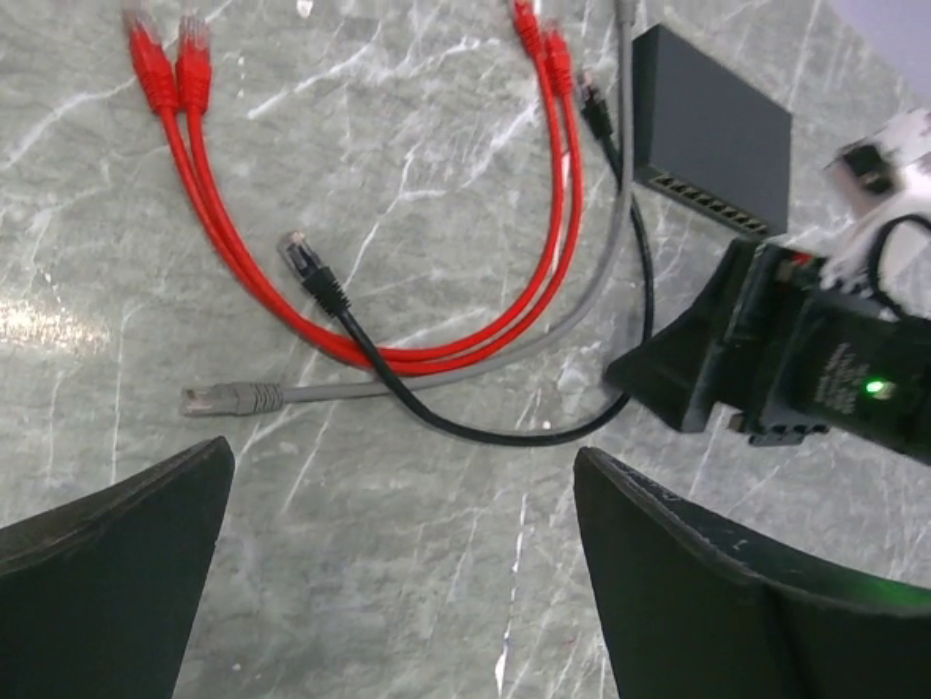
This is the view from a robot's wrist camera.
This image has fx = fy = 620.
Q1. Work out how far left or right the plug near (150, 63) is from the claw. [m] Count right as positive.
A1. -0.112

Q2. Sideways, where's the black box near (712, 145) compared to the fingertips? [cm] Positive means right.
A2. +20.2

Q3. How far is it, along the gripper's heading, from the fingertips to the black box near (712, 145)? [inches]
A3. 12.6

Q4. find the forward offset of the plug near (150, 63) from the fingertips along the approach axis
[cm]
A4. 18.4

